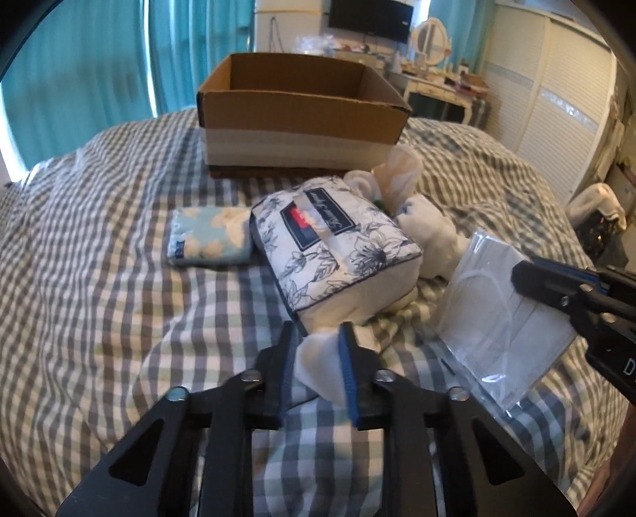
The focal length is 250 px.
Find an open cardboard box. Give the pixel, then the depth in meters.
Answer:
(302, 115), 0.201 meters

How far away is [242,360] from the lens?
5.88 inches

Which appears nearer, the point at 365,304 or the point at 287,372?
the point at 287,372

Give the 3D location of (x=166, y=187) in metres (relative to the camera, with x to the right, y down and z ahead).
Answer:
(-0.184, -0.098, 0.252)

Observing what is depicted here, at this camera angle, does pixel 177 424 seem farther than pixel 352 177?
No

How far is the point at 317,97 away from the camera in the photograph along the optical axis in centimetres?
18.6

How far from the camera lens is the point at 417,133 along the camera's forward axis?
1.234 feet

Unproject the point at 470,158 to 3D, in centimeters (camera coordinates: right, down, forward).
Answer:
(27.5, -19.2, 33.9)

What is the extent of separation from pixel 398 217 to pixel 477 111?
2.314 m

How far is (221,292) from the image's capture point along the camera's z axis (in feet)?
0.577

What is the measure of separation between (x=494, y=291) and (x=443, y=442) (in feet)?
0.331

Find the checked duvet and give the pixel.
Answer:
(99, 278)

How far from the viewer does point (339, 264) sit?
0.128 m

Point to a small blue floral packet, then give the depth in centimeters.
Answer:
[211, 239], 19.0 centimeters

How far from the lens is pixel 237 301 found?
0.173 meters

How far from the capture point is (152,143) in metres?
0.326

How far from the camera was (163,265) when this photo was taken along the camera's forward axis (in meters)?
0.190

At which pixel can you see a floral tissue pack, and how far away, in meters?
[334, 243], 0.136 meters

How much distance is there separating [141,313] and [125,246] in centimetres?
9.3

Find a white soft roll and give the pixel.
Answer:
(322,369)

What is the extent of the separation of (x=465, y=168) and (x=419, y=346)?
33.0 cm

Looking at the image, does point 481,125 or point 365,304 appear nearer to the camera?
point 365,304
